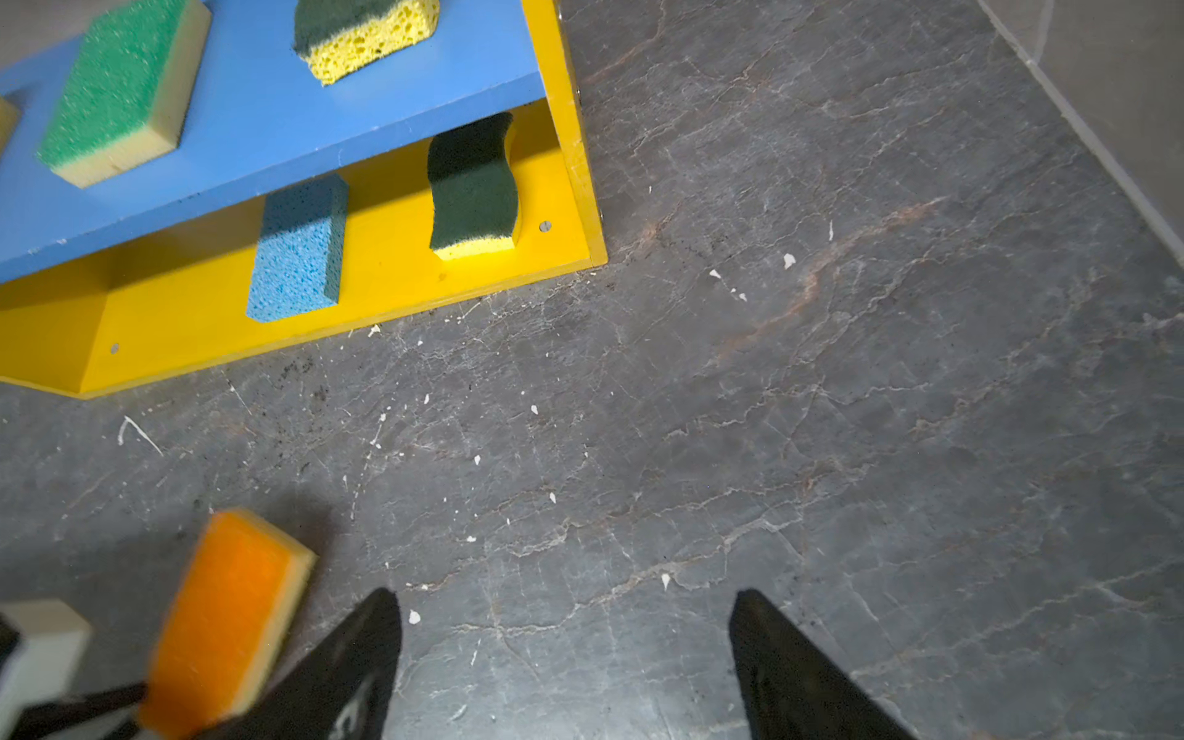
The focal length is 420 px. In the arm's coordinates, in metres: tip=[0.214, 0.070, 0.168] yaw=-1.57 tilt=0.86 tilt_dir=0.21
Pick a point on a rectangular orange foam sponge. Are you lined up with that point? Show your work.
Rectangular orange foam sponge: at (236, 599)
Where the gripper would land if it went straight down: (627, 567)
Gap right in the picture ~ -0.223 m
Gap up in the picture ~ -0.015 m
Picture right, in the arm's axes = (cos(yaw), sin(yaw)) = (cos(-1.57), sin(-1.57)) = (0.001, -1.000)
Picture up, in the arm's axes = (-sin(yaw), cos(yaw)) = (1.000, 0.001)
Move = gap right * picture right + gap up * picture up = -0.223 * (0.001, -1.000) + (-0.015) * (1.000, 0.001) = (-0.015, 0.223) m
Goal = tip + move = (0.214, 0.070) + (-0.015, 0.223) = (0.199, 0.293) m
Distance to move = sqrt((-0.015)**2 + 0.223**2) = 0.224 m
Lined up (within 0.02 m)? 0.224 >= 0.02, so no
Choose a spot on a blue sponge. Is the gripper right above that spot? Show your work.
Blue sponge: at (298, 255)
Where the gripper would land if it went straight down: (627, 567)
Gap right in the picture ~ -0.258 m
Gap up in the picture ~ 0.225 m
Picture right, in the arm's axes = (cos(yaw), sin(yaw)) = (cos(-1.57), sin(-1.57)) = (0.001, -1.000)
Picture up, in the arm's axes = (-sin(yaw), cos(yaw)) = (1.000, 0.001)
Move = gap right * picture right + gap up * picture up = -0.258 * (0.001, -1.000) + 0.225 * (1.000, 0.001) = (0.225, 0.258) m
Goal = tip + move = (0.214, 0.070) + (0.225, 0.258) = (0.439, 0.328) m
Distance to move = sqrt(0.225**2 + 0.258**2) = 0.342 m
Lined up (within 0.02 m)? 0.342 >= 0.02, so no
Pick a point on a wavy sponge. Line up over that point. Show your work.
Wavy sponge: at (347, 32)
Where the gripper would land if it went straight down: (627, 567)
Gap right in the picture ~ -0.102 m
Gap up in the picture ~ 0.224 m
Picture right, in the arm's axes = (cos(yaw), sin(yaw)) = (cos(-1.57), sin(-1.57)) = (0.001, -1.000)
Picture up, in the arm's axes = (-sin(yaw), cos(yaw)) = (1.000, 0.001)
Move = gap right * picture right + gap up * picture up = -0.102 * (0.001, -1.000) + 0.224 * (1.000, 0.001) = (0.224, 0.102) m
Goal = tip + move = (0.214, 0.070) + (0.224, 0.102) = (0.438, 0.172) m
Distance to move = sqrt(0.224**2 + 0.102**2) = 0.246 m
Lined up to begin with (within 0.02 m)? 0.246 >= 0.02, so no
